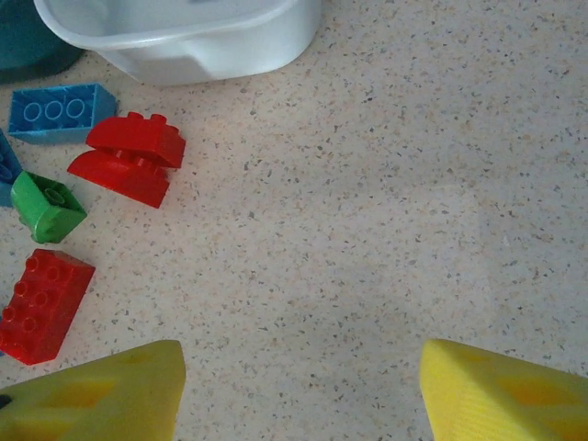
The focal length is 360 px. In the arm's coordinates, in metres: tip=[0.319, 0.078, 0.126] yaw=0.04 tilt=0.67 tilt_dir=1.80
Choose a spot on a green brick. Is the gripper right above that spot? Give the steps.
Green brick: at (50, 210)
Spot straight below the gripper: (330, 323)
Offset right in the image ~ -0.164 m
Offset up in the image ~ 0.067 m
Image right, in the arm's axes = (cos(yaw), sin(yaw)) = (cos(0.04), sin(0.04)) = (0.999, 0.040)
Image up, in the arm's axes = (-sin(yaw), cos(yaw)) = (-0.040, 0.999)
Move = offset right * image right + offset up * image up = -0.164 * (0.999, 0.040) + 0.067 * (-0.040, 0.999) = (-0.167, 0.060) m
Target = tip + move = (0.319, 0.078) + (-0.167, 0.060) = (0.152, 0.138) m
Distance to move = sqrt((-0.167)**2 + 0.060**2) = 0.177 m
Lined up (within 0.02 m)? 0.177 >= 0.02, so no
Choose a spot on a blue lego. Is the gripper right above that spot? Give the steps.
Blue lego: at (50, 115)
Spot straight below the gripper: (330, 323)
Offset right in the image ~ -0.179 m
Offset up in the image ~ 0.133 m
Image right, in the arm's axes = (cos(yaw), sin(yaw)) = (cos(0.04), sin(0.04)) = (0.999, 0.040)
Image up, in the arm's axes = (-sin(yaw), cos(yaw)) = (-0.040, 0.999)
Move = offset right * image right + offset up * image up = -0.179 * (0.999, 0.040) + 0.133 * (-0.040, 0.999) = (-0.184, 0.126) m
Target = tip + move = (0.319, 0.078) + (-0.184, 0.126) = (0.135, 0.204) m
Distance to move = sqrt((-0.184)**2 + 0.126**2) = 0.223 m
Lined up (within 0.02 m)? 0.223 >= 0.02, so no
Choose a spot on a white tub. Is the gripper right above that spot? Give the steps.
White tub: at (163, 41)
Spot straight below the gripper: (330, 323)
Offset right in the image ~ -0.075 m
Offset up in the image ~ 0.141 m
Image right, in the arm's axes = (cos(yaw), sin(yaw)) = (cos(0.04), sin(0.04)) = (0.999, 0.040)
Image up, in the arm's axes = (-sin(yaw), cos(yaw)) = (-0.040, 0.999)
Move = offset right * image right + offset up * image up = -0.075 * (0.999, 0.040) + 0.141 * (-0.040, 0.999) = (-0.081, 0.138) m
Target = tip + move = (0.319, 0.078) + (-0.081, 0.138) = (0.238, 0.216) m
Distance to move = sqrt((-0.081)**2 + 0.138**2) = 0.160 m
Lined up (within 0.02 m)? 0.160 >= 0.02, so no
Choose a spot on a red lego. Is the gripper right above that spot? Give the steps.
Red lego: at (39, 312)
Spot straight below the gripper: (330, 323)
Offset right in the image ~ -0.173 m
Offset up in the image ~ 0.007 m
Image right, in the arm's axes = (cos(yaw), sin(yaw)) = (cos(0.04), sin(0.04)) = (0.999, 0.040)
Image up, in the arm's axes = (-sin(yaw), cos(yaw)) = (-0.040, 0.999)
Move = offset right * image right + offset up * image up = -0.173 * (0.999, 0.040) + 0.007 * (-0.040, 0.999) = (-0.173, 0.000) m
Target = tip + move = (0.319, 0.078) + (-0.173, 0.000) = (0.146, 0.078) m
Distance to move = sqrt((-0.173)**2 + 0.000**2) = 0.173 m
Lined up (within 0.02 m)? 0.173 >= 0.02, so no
